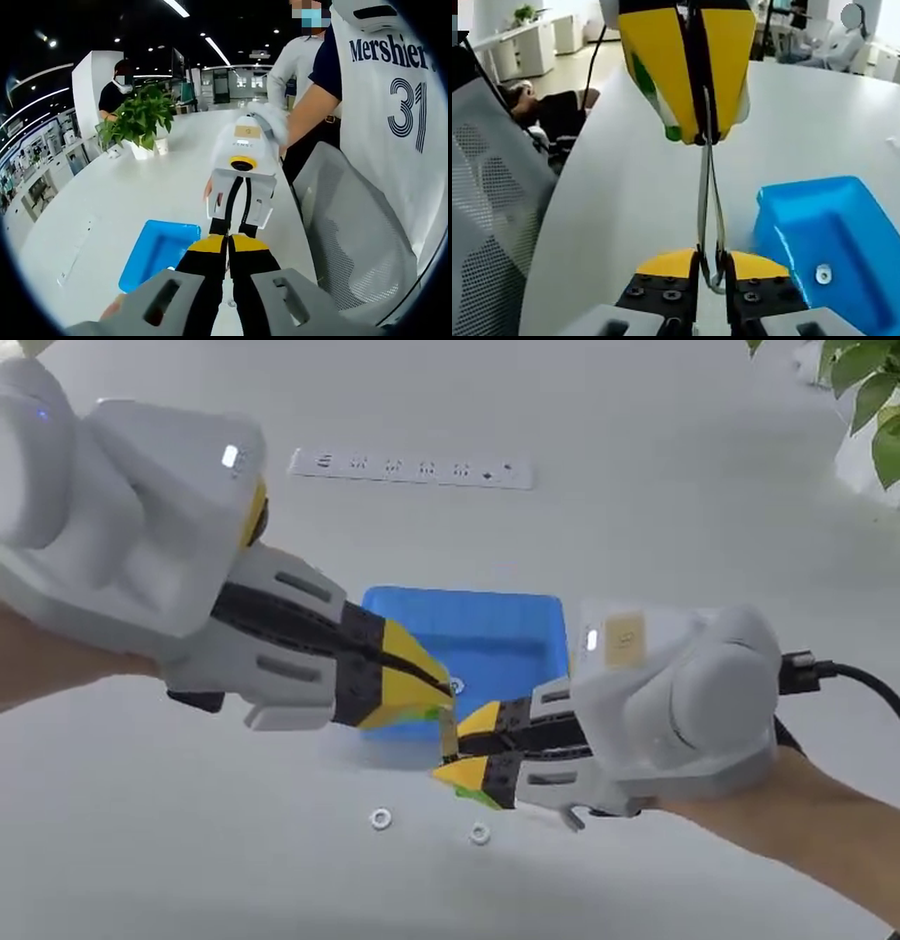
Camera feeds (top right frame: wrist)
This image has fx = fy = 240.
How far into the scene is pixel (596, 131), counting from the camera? 0.36 m
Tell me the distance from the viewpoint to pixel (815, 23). 2.52 m
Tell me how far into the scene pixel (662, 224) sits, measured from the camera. 0.24 m
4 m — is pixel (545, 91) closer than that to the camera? yes
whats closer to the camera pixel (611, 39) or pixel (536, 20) pixel (536, 20)
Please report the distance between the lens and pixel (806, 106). 0.44 m
